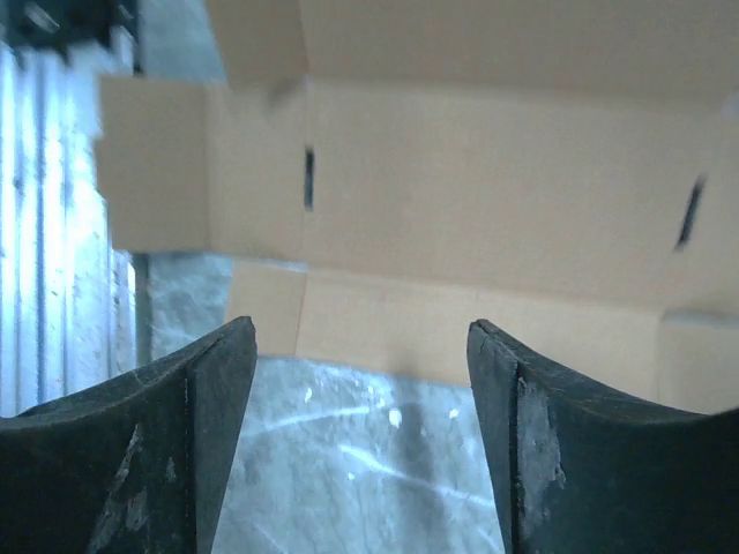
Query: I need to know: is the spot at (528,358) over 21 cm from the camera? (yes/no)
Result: no
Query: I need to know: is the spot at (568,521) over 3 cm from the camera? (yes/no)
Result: yes
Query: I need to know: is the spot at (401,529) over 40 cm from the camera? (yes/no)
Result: no
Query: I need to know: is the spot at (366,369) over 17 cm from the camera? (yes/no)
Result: yes
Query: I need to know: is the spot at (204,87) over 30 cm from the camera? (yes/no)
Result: no
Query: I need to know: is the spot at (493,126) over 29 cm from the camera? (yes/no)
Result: no
